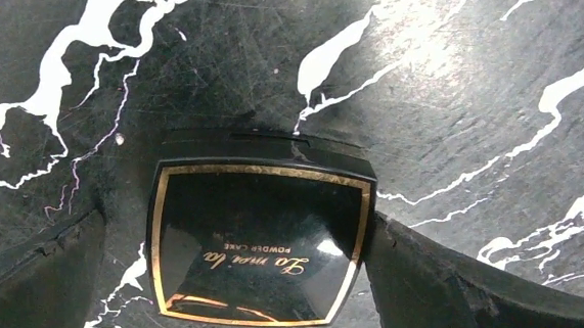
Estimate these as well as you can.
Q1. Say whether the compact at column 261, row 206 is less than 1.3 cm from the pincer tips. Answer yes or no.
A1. No.

